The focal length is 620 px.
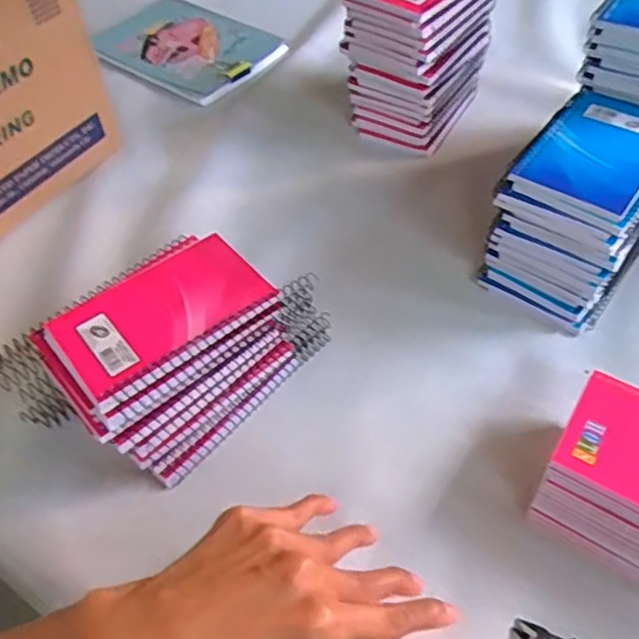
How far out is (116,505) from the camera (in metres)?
0.421

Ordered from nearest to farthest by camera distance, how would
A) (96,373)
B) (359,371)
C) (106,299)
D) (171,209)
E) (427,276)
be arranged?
(96,373), (106,299), (359,371), (427,276), (171,209)

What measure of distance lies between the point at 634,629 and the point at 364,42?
1.731ft

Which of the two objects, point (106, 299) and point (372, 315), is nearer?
point (106, 299)

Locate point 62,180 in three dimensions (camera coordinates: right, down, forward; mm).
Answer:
(-248, -135, 604)

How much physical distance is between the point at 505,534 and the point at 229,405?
0.200 m

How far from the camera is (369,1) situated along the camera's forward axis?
56.7 cm

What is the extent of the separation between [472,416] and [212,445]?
18.5cm

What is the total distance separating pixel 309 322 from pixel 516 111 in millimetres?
388

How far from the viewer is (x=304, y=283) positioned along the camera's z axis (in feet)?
1.405

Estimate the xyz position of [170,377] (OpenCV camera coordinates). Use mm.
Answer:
(-91, 36, 382)

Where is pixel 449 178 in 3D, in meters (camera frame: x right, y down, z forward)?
(0.130, -0.141, 0.614)

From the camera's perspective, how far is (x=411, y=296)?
520mm

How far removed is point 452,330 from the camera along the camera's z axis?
49.5cm

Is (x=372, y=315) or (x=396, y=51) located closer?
(x=372, y=315)

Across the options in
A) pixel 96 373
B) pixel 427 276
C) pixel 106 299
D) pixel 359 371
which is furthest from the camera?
pixel 427 276

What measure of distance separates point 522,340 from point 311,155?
29.9 centimetres

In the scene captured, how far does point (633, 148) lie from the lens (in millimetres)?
450

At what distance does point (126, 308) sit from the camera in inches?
16.10

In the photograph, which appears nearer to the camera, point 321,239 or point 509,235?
point 509,235

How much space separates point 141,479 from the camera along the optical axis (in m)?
0.421

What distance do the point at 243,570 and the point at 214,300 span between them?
185mm

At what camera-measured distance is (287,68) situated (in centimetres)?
74.8
